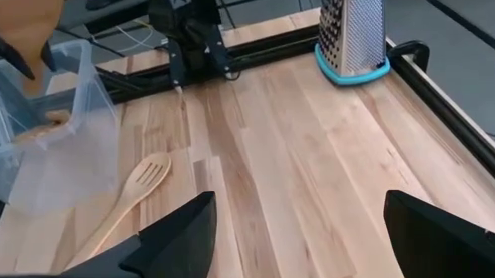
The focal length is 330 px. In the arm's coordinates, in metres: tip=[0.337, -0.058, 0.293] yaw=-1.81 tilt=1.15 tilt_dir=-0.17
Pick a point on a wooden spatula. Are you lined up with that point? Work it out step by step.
Wooden spatula: at (23, 8)
Spot straight below the gripper: below the picture
Gap right in the picture ≈ -0.280 m
Gap up in the picture ≈ 0.279 m
Picture right, in the arm's axes = (cos(yaw), sin(yaw)) = (cos(-1.81), sin(-1.81)) = (-0.237, -0.972)
Picture up, in the arm's axes = (-sin(yaw), cos(yaw)) = (0.972, -0.237)
Move = gap right * picture right + gap up * picture up = -0.280 * (-0.237, -0.972) + 0.279 * (0.972, -0.237) = (0.338, 0.206) m
New position = tip + move = (0.337, -0.058) + (0.338, 0.206) = (0.675, 0.148) m
Length of the move = sqrt(0.338^2 + 0.206^2) = 0.396 m
Lined up (within 0.02 m)? 0.396 >= 0.02, so no
